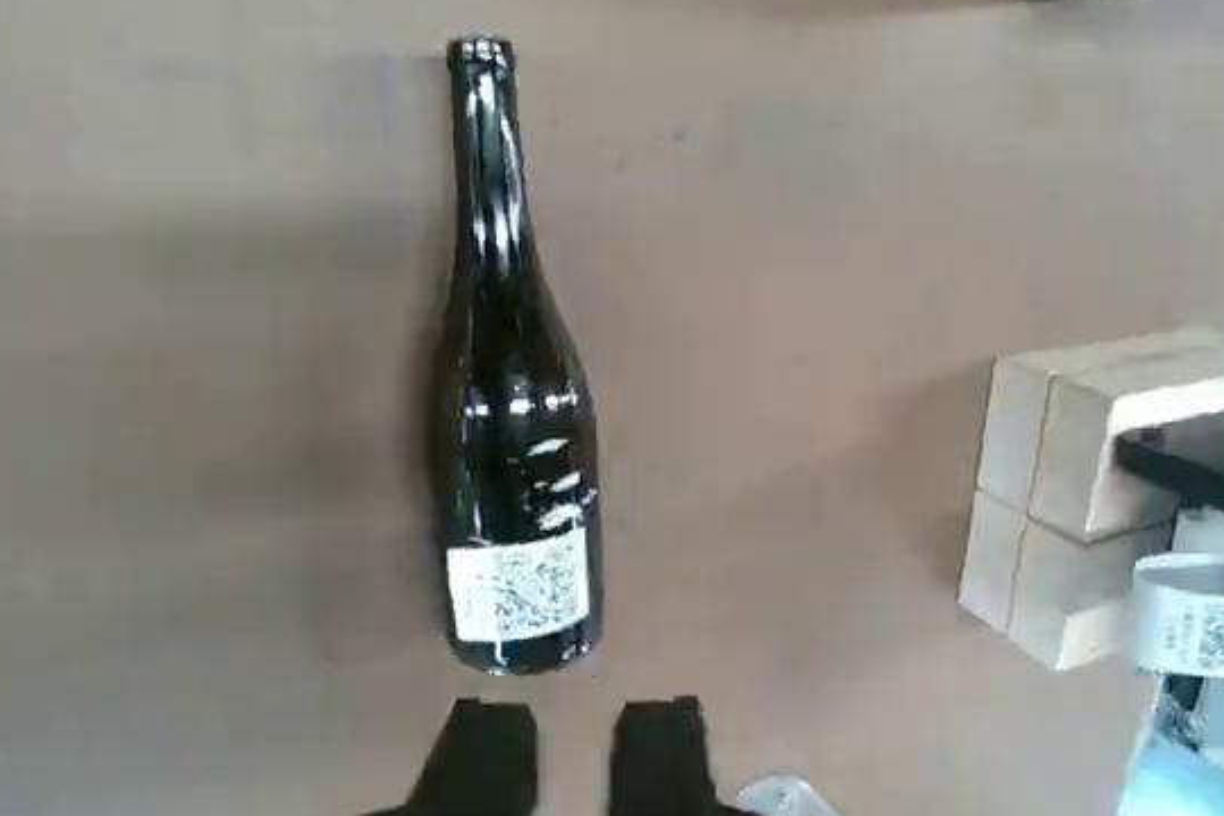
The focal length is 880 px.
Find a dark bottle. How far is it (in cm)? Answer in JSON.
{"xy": [513, 459], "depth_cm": 40.0}
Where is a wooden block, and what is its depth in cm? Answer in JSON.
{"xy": [1141, 515], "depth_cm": 56.5}
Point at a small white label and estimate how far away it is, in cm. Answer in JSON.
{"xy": [517, 592], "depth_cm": 41.7}
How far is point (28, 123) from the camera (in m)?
0.35
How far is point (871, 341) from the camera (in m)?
0.56
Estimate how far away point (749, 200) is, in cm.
48.7
